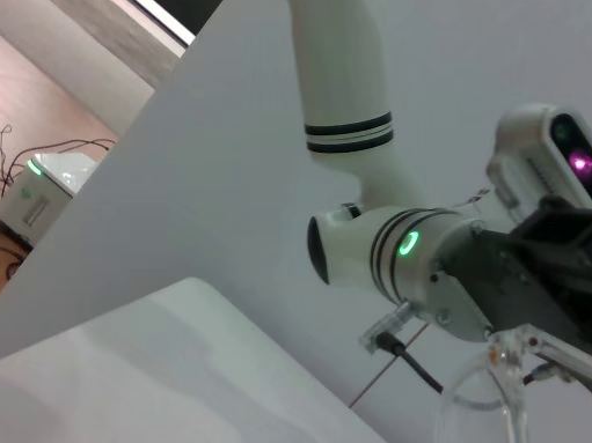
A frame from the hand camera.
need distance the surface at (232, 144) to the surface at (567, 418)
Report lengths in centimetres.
Approximately 45.1 centimetres
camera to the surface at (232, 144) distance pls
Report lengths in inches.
Approximately 29.5 inches
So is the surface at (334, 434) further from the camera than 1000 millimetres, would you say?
No
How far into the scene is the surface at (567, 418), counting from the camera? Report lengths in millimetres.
Approximately 716 millimetres
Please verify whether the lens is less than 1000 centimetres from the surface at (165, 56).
Yes
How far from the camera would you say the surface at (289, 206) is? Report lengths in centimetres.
Approximately 74.2 centimetres
